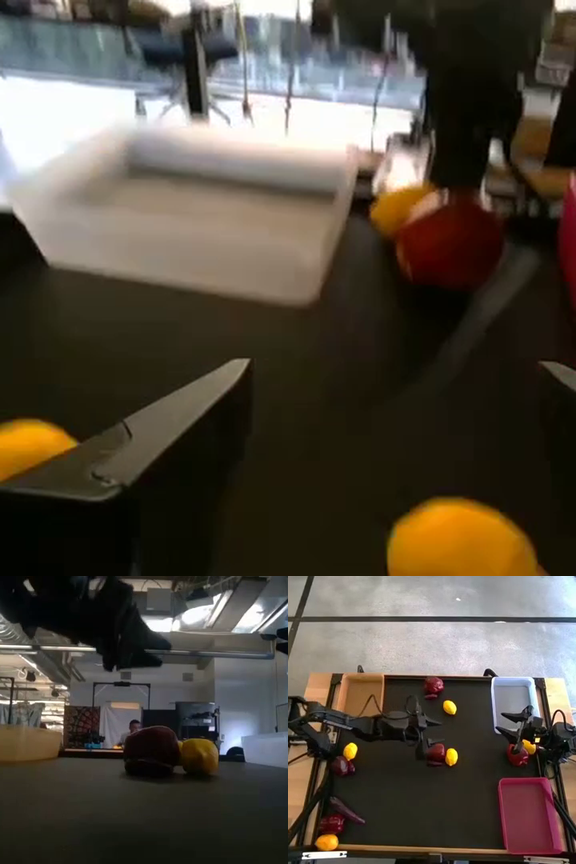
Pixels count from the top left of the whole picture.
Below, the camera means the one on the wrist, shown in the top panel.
Relative move from jaws to the yellow fruit seen at (465,541)? Use a full sentence. -> Expressed in the hand's own frame, the displacement to the yellow fruit seen at (465,541) is 3.9 cm to the right, 12.1 cm down and 7.7 cm forward.
